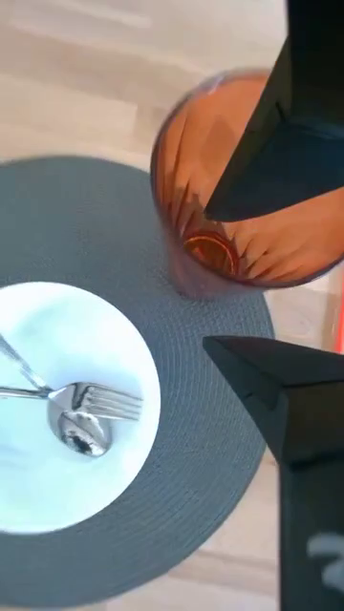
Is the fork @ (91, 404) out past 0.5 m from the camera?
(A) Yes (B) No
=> (B) No
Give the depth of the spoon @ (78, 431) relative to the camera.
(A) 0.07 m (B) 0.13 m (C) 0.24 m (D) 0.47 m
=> (C) 0.24 m
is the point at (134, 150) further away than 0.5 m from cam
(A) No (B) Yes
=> (A) No
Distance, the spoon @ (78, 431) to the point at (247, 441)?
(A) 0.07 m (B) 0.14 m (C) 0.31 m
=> (B) 0.14 m
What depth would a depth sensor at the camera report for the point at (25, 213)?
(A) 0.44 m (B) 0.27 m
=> (B) 0.27 m
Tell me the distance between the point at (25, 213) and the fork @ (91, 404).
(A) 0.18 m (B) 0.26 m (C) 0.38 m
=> (A) 0.18 m
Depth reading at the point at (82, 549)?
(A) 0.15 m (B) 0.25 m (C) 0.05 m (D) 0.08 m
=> (B) 0.25 m
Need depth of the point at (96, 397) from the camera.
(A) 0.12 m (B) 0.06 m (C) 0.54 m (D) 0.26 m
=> (D) 0.26 m
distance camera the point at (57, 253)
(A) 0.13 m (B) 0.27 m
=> (B) 0.27 m
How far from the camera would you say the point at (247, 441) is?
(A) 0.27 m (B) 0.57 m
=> (A) 0.27 m
